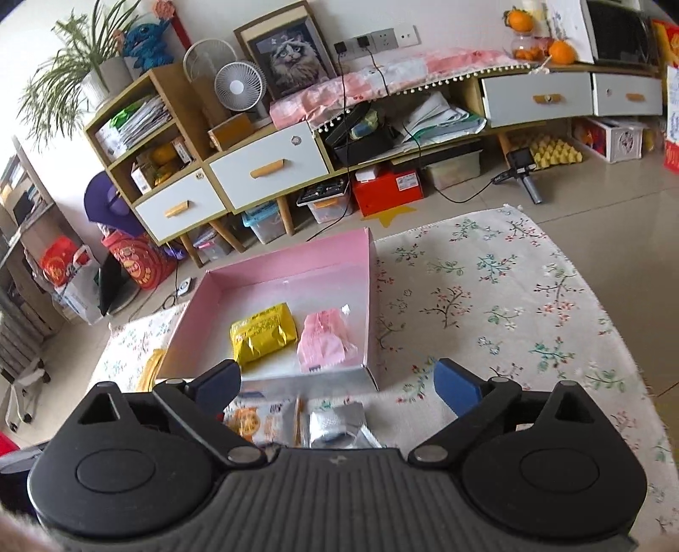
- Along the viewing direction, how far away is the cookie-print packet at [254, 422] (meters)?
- It's roughly 0.265 m from the lens.
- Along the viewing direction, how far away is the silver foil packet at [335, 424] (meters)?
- It's roughly 0.237 m from the lens.
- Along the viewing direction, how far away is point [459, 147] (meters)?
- It's roughly 0.916 m from the lens.
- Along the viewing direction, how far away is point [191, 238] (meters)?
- It's roughly 1.200 m from the lens.
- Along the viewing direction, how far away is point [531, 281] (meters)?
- It's roughly 0.280 m from the lens.
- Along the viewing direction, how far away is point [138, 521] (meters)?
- It's roughly 0.032 m from the lens.
